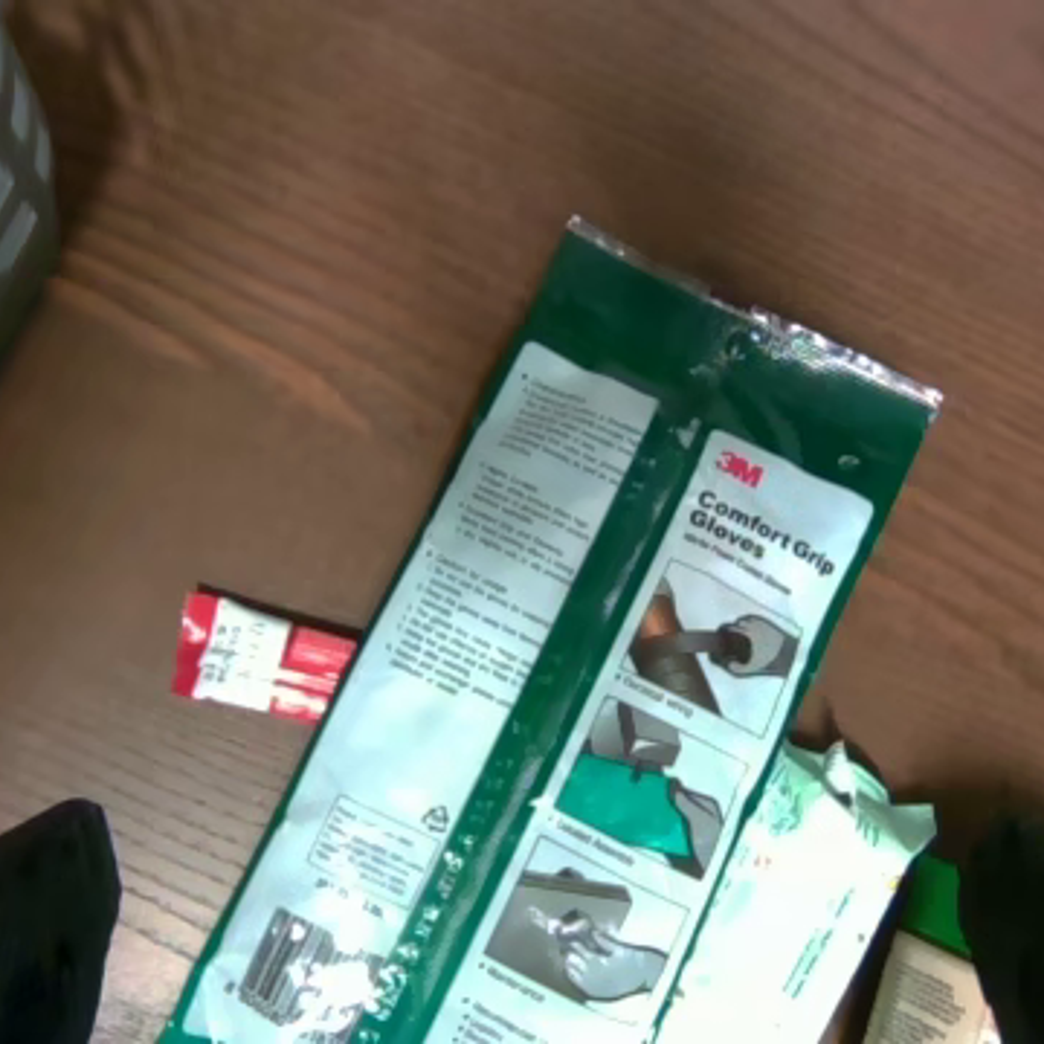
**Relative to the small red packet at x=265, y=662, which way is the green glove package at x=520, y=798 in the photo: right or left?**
right

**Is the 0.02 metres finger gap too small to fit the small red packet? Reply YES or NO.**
YES

